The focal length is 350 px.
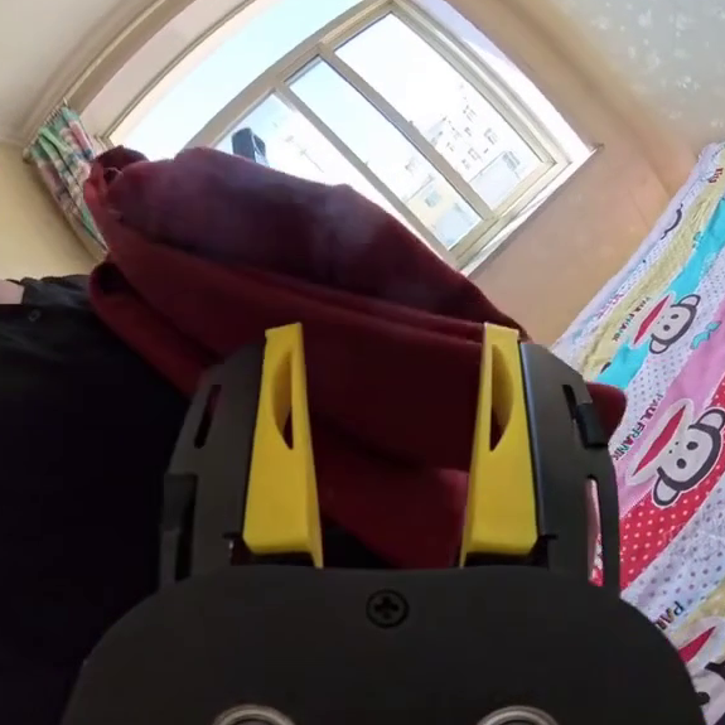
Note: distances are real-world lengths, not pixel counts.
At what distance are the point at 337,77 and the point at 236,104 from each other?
25.33 inches

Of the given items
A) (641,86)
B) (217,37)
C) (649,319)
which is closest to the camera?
(649,319)

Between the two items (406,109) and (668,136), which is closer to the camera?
(668,136)

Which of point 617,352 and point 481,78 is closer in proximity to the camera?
point 617,352

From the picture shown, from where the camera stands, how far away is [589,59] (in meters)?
1.205

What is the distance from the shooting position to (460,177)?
178.6cm

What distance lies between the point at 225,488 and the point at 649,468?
0.708 metres

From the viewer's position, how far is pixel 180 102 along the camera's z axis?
1.753 m

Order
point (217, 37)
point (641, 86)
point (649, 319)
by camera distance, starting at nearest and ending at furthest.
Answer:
point (649, 319) < point (641, 86) < point (217, 37)

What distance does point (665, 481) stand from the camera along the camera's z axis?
444 mm

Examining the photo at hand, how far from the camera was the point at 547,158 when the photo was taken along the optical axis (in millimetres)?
1712

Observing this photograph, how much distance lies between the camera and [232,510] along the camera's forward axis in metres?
0.068

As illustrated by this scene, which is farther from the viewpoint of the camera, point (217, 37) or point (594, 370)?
point (217, 37)

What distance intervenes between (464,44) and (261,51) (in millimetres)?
1298

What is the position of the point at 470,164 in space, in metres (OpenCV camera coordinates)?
(0.628, -1.151, 1.791)

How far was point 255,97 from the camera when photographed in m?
1.711

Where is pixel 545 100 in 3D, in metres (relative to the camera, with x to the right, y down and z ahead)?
(0.997, -1.431, 1.434)

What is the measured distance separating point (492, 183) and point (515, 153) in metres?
0.260

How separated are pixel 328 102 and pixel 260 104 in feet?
1.414

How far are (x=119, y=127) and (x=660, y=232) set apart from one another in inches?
121.24

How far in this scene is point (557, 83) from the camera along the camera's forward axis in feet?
4.519

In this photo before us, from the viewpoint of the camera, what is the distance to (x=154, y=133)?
179.7cm

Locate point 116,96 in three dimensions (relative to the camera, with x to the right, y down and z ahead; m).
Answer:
(-1.628, -1.656, 1.533)
